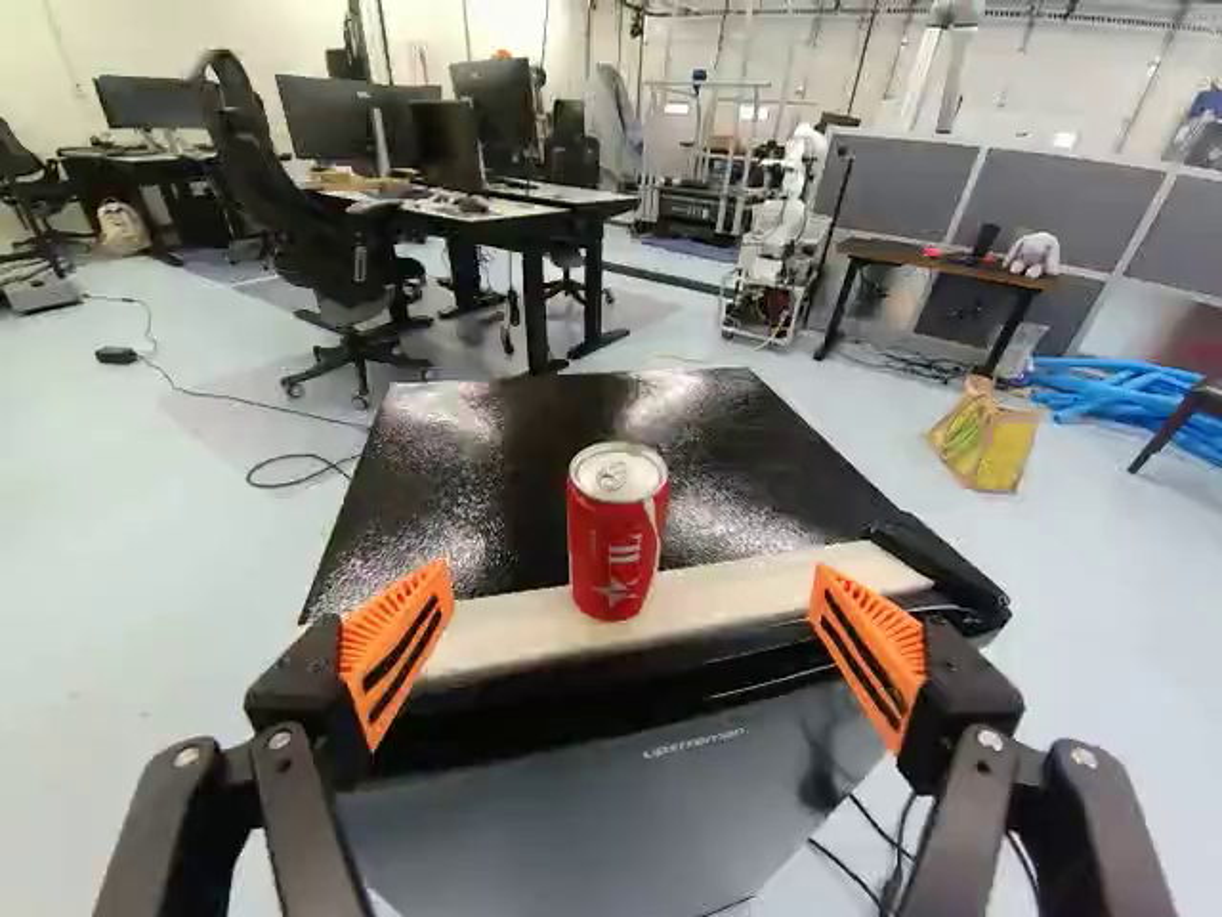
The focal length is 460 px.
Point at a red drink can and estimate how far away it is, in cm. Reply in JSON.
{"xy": [619, 535], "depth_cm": 24.5}
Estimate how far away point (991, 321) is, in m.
2.72
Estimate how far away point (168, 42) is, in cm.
354.3
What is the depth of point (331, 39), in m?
4.33
